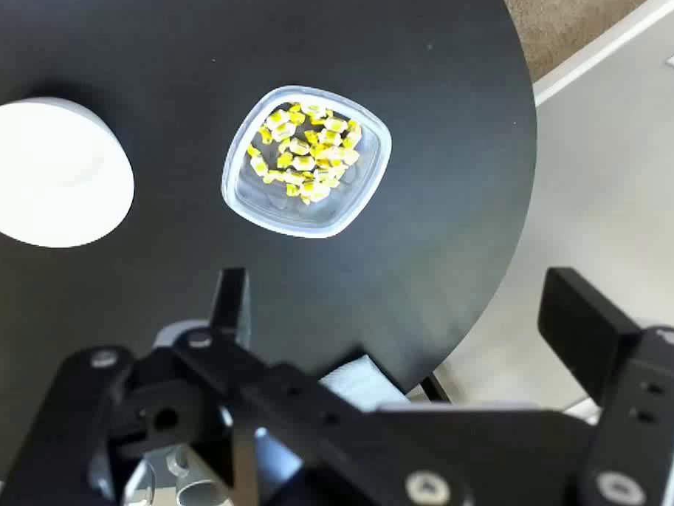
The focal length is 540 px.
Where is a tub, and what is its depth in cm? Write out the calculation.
Location: (274, 207)
Opposite edges: (271, 230), (339, 95)
Span in pixels = √((339 − 271)² + (230 − 95)²) = 151 px
True span ≈ 17.6 cm
Depth = focal length × true span ÷ span in pixels = 540 × 17.6 ÷ 151 = 62.9 cm
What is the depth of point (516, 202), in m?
0.69
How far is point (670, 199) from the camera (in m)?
1.09
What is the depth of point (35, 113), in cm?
51.9
